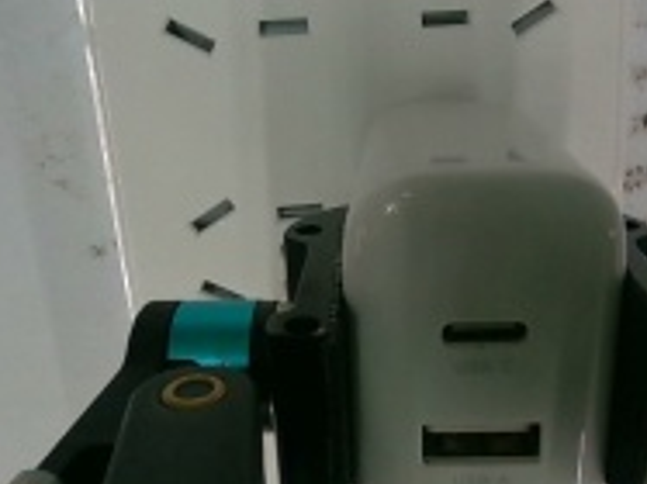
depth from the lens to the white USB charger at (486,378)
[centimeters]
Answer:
The camera is 8.4 centimeters from the white USB charger at (486,378).
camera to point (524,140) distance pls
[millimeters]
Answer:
Looks like 89 millimeters.
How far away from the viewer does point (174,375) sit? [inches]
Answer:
3.0 inches from the camera.
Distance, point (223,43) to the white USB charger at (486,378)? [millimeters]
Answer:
About 66 millimeters.
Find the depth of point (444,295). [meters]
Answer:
Approximately 0.082 meters.
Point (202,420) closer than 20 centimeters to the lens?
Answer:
Yes
